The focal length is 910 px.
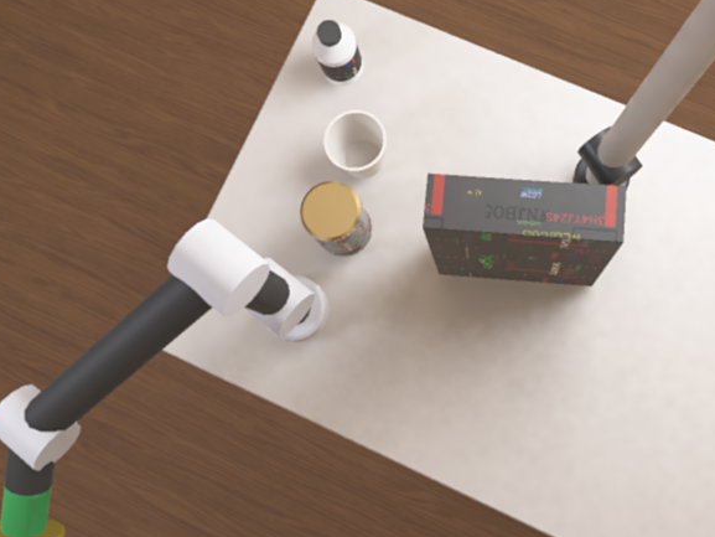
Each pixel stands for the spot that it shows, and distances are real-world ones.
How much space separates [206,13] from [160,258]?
0.545 m

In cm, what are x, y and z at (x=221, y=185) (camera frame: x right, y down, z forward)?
(-28.4, -17.4, 192.7)

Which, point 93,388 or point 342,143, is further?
point 342,143

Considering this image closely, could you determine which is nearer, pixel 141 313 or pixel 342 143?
pixel 141 313

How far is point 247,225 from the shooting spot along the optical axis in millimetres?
1214

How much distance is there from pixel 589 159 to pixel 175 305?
50.3 cm

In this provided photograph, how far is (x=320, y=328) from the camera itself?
1.159 m

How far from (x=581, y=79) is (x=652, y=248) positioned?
32.04 inches

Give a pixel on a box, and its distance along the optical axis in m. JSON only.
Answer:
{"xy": [523, 228], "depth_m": 0.874}

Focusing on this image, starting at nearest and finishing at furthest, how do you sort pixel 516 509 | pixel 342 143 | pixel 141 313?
pixel 141 313
pixel 516 509
pixel 342 143

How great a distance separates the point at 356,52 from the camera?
1.168 metres

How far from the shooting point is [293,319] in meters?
1.051

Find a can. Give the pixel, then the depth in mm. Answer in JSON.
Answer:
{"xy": [336, 218], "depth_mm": 1083}

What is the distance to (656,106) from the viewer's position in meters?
0.880

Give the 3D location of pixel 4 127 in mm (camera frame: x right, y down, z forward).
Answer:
(-759, -304, 2021)

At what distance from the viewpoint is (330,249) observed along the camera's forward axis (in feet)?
3.750

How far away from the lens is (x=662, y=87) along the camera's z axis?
33.51 inches

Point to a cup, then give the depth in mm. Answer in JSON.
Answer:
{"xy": [356, 143], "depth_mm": 1207}

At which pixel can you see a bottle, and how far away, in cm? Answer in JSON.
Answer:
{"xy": [337, 52], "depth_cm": 114.1}

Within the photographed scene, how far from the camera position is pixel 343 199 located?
1.086 meters

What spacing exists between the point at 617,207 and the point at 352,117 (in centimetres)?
40.4
